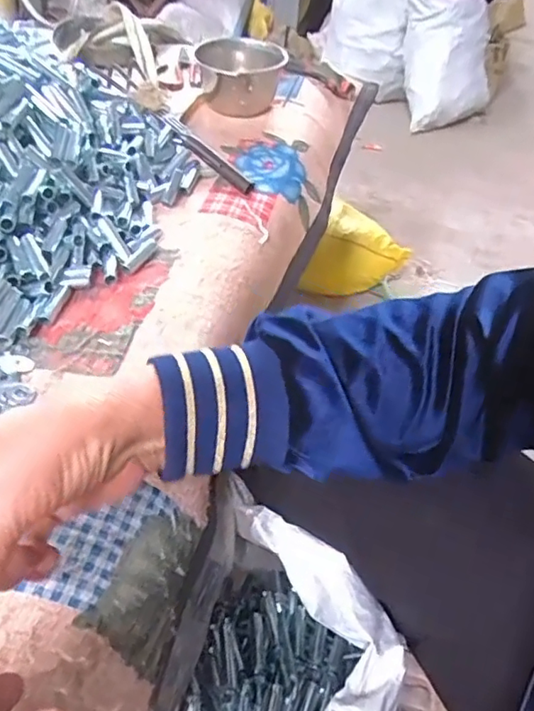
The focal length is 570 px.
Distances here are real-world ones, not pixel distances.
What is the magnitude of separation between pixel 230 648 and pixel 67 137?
0.480 meters

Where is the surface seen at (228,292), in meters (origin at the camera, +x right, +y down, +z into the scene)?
(-0.033, -0.055, 0.494)

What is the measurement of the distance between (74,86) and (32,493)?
0.495m

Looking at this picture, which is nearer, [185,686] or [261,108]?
[185,686]

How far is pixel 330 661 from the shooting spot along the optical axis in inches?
18.97

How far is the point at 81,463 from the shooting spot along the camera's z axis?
240 mm

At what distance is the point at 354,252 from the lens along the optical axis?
1.264 meters

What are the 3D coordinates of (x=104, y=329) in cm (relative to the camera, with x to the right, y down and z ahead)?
(-13.0, -2.1, 45.0)

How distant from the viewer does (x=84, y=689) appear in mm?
285

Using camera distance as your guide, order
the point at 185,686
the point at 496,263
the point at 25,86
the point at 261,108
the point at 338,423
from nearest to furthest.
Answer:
the point at 338,423
the point at 185,686
the point at 25,86
the point at 261,108
the point at 496,263

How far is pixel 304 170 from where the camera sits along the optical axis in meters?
0.694

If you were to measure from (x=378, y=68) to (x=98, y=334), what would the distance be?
2055mm

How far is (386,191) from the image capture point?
65.93 inches

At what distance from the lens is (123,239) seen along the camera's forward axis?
0.517m

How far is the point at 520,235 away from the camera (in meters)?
1.512

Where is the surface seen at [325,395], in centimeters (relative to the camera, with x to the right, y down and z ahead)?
(2.9, 2.0, 28.1)

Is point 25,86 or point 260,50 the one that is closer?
point 25,86

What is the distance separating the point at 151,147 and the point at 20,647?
515 mm

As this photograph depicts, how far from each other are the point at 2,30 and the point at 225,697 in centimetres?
99.5

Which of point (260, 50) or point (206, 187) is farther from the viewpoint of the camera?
point (260, 50)

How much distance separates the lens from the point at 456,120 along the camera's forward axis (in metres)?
2.199

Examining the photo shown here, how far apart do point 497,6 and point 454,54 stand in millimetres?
421

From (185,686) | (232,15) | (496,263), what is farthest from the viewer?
(232,15)
